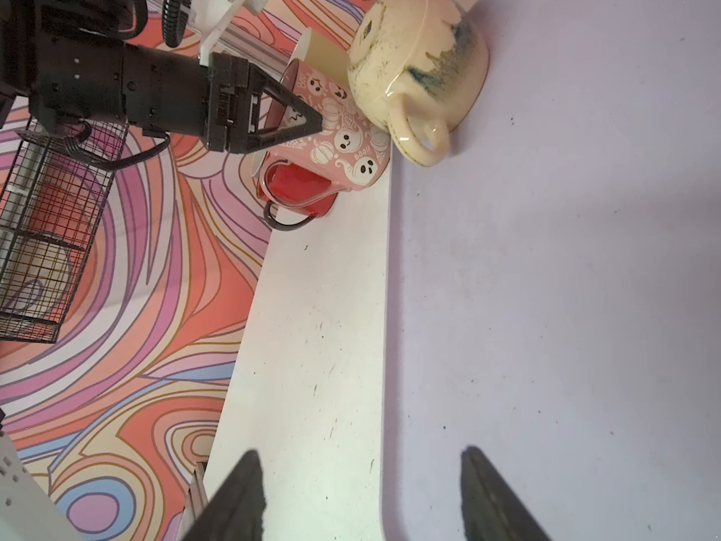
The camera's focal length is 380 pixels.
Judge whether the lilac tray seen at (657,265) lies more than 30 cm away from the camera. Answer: No.
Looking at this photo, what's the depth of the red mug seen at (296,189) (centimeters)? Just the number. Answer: 45.9
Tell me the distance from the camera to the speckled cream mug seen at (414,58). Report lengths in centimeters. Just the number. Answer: 25.9
